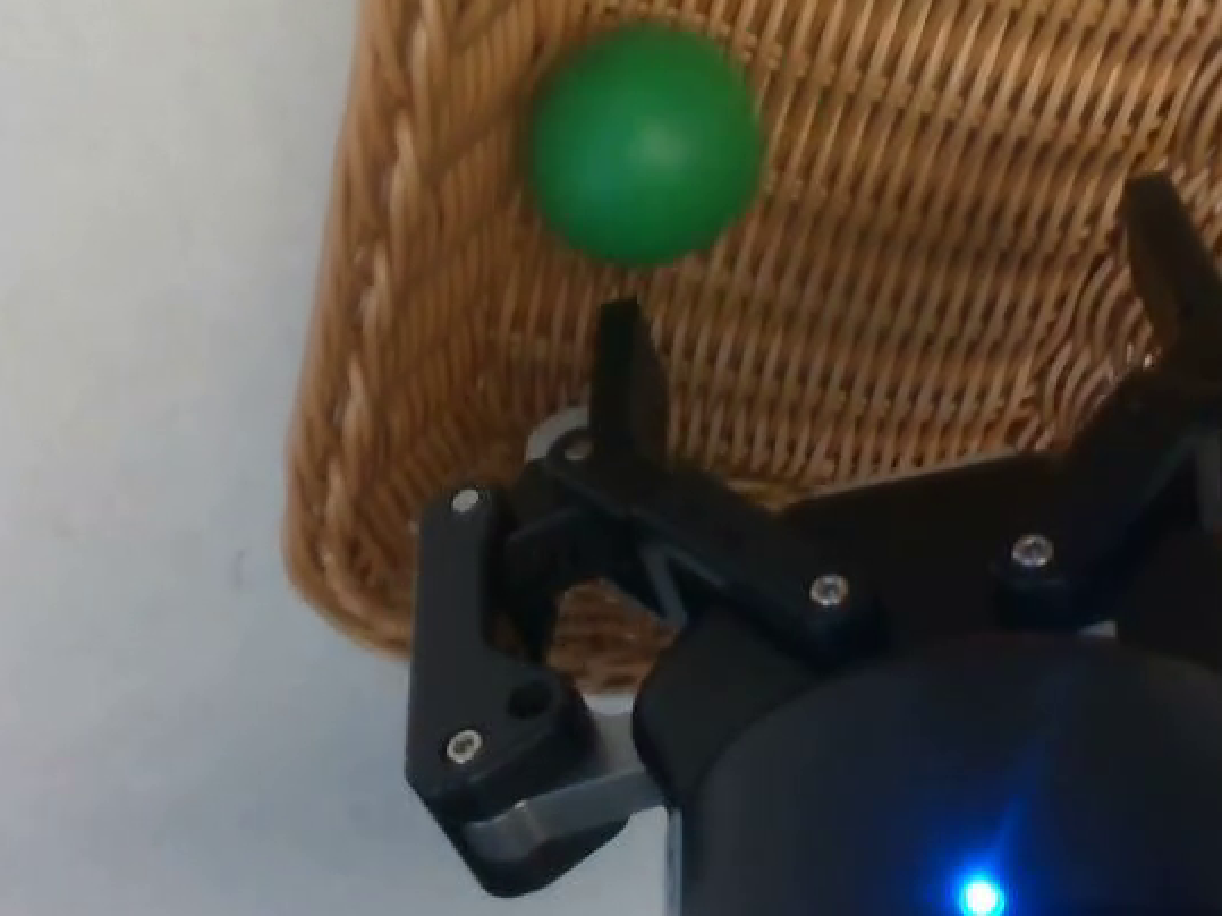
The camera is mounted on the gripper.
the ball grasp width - 4.8 centimetres.
